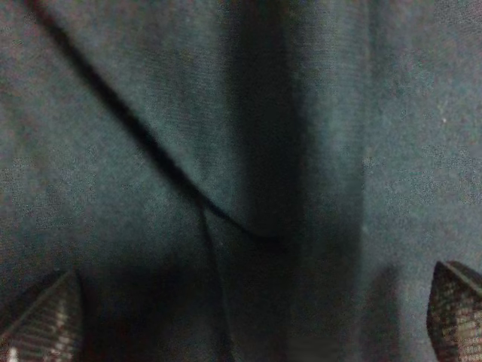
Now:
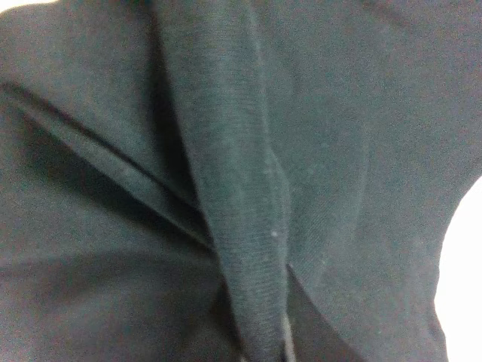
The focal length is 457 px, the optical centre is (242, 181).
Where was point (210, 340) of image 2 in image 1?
on the gripper
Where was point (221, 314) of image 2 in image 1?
on the gripper
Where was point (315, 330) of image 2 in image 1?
on the gripper
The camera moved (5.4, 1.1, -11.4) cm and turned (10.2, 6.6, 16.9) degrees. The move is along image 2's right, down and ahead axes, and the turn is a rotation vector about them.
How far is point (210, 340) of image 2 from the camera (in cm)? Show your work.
Same point in image 1: it moves with the camera, so can't triangulate
Estimated depth ≈ 8.4 cm
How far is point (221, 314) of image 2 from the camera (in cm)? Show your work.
Same point in image 1: it moves with the camera, so can't triangulate
Estimated depth ≈ 9.3 cm
